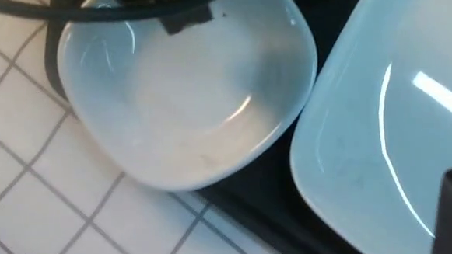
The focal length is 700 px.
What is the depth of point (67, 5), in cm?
39.7
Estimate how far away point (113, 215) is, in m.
0.38
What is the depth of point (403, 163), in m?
0.36
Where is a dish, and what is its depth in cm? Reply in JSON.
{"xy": [187, 99], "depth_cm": 38.9}
